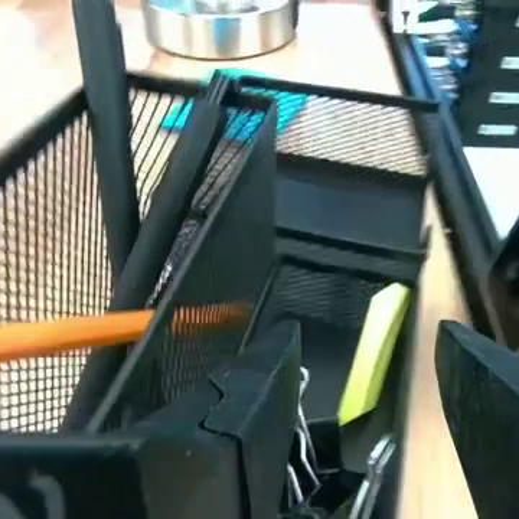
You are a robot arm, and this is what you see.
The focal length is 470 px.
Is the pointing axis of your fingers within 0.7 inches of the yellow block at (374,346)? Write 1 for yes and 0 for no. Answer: 0
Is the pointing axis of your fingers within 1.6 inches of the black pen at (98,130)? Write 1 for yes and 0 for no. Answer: 0
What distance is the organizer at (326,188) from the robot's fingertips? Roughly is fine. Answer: The gap is 17 centimeters.
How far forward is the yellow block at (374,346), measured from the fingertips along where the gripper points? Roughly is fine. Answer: Roughly 6 centimeters ahead of the tips.
